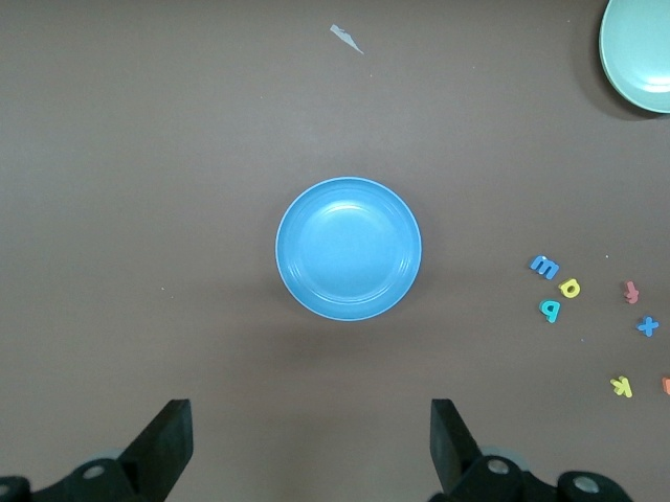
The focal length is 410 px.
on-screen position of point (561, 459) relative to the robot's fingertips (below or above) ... below
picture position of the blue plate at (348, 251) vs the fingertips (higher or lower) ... higher
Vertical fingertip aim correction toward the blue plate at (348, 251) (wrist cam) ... up
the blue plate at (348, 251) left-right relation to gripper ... right
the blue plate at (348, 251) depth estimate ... 56.5 cm
